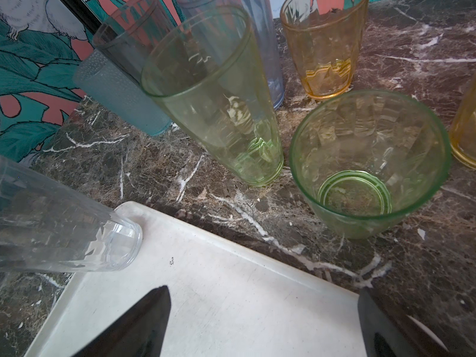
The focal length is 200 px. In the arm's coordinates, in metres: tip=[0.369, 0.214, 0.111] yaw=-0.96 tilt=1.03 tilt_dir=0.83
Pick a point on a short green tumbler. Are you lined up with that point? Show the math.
Short green tumbler: at (370, 159)
Where the gripper would land, going straight down: (298, 303)
Offset right in the picture ≈ 0.078 m
Offset up in the picture ≈ 0.104 m
Picture right, in the arm's axes = (cos(yaw), sin(yaw)) = (cos(-0.96), sin(-0.96)) = (0.574, -0.819)
Picture up, in the arm's axes = (-sin(yaw), cos(yaw)) = (0.819, 0.574)
Move = offset right * picture right + offset up * picture up = 0.078 * (0.574, -0.819) + 0.104 * (0.819, 0.574) = (0.130, -0.004) m
Goal = tip + move = (0.369, 0.214) + (0.130, -0.004) = (0.499, 0.210) m
Length of the move = sqrt(0.130^2 + (-0.004)^2) = 0.130 m
Lined up (within 0.02 m)? 0.130 >= 0.02, so no
